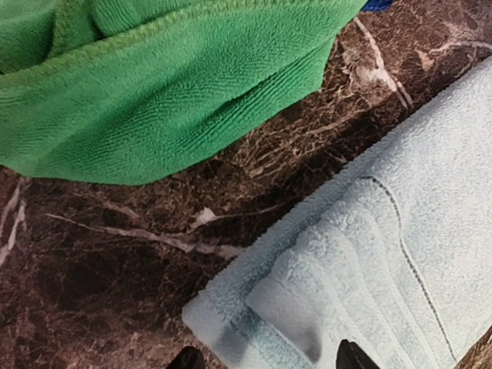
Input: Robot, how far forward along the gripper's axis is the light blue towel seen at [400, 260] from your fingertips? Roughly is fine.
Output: 4 centimetres
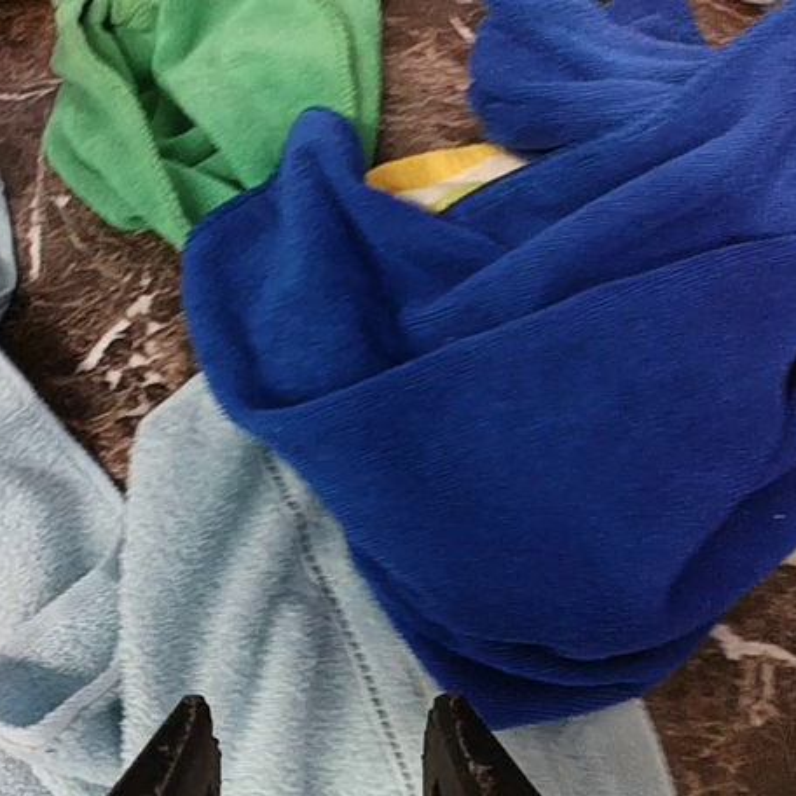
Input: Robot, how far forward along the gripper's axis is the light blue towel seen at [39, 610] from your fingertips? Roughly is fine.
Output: 6 centimetres
